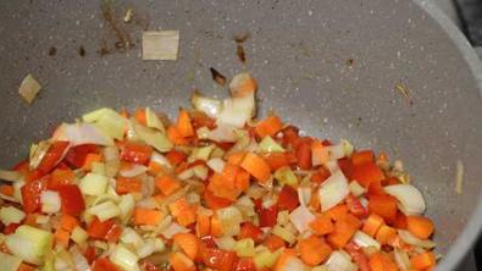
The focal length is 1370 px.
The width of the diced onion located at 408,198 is 13mm.
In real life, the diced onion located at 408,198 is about 22mm long.
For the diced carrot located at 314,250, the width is 14mm.
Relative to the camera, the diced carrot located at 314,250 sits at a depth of 631mm.
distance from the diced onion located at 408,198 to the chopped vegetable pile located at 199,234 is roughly 102mm
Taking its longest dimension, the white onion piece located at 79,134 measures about 26mm.
